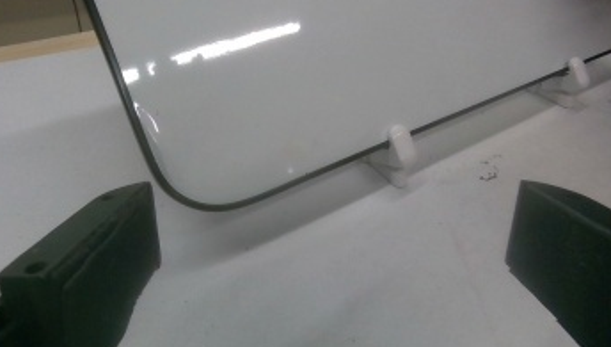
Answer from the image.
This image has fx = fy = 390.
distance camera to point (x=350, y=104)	19.9 cm.
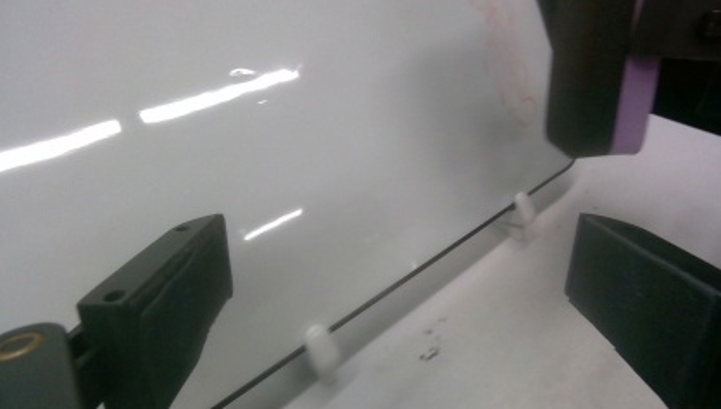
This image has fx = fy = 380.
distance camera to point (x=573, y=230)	28.3 cm.
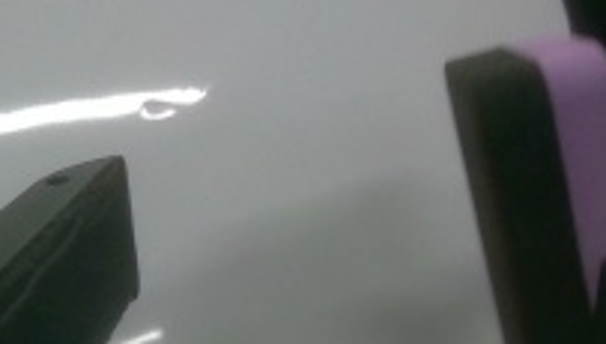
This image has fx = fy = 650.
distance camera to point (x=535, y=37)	33.3 cm.
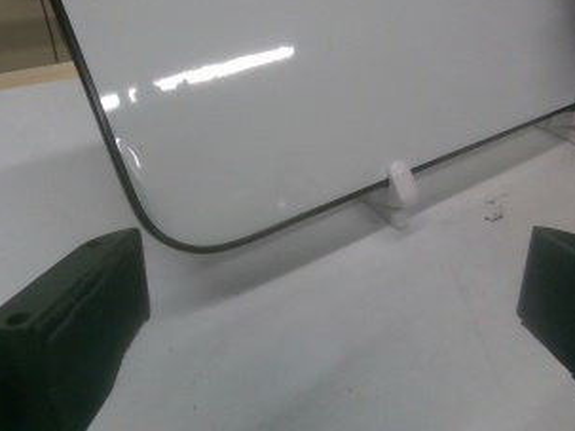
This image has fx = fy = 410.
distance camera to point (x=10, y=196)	23.6 cm.
